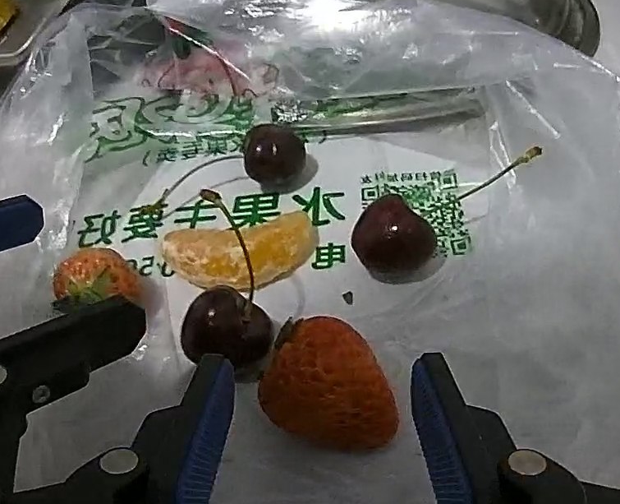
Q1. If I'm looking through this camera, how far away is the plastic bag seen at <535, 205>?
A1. It's about 163 mm away.

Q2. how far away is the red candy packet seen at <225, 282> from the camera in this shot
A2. This image doesn't seem to have a red candy packet in it.

